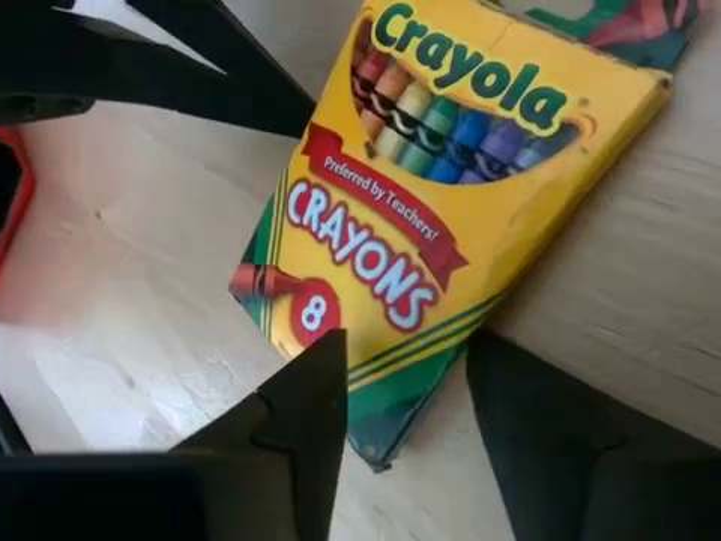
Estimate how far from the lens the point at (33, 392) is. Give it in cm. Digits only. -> 23.0
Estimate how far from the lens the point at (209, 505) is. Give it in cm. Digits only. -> 3.6
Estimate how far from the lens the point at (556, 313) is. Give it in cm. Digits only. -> 9.4
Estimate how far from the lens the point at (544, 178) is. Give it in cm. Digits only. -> 8.7
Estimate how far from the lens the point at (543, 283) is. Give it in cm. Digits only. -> 9.5
